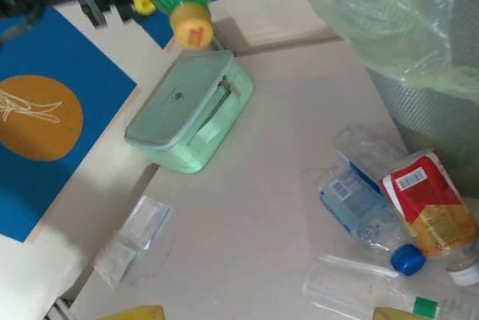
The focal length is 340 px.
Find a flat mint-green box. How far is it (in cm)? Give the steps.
Position in the image: (192, 111)
Edge pixels: (154, 162), (231, 54)
Apparent size = sqrt((231 - 154)^2 + (162 - 54)^2) = 133 px
Real size: about 27.4 cm
Depth = focal length * real size / apparent size = 340 * 27.4 / 133 = 70.0 cm
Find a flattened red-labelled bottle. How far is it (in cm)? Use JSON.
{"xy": [420, 202], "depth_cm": 30.9}
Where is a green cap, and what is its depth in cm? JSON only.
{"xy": [426, 307], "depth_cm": 30.8}
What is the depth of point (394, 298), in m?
0.323
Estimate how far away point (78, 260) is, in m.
0.754
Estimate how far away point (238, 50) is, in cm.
90.2
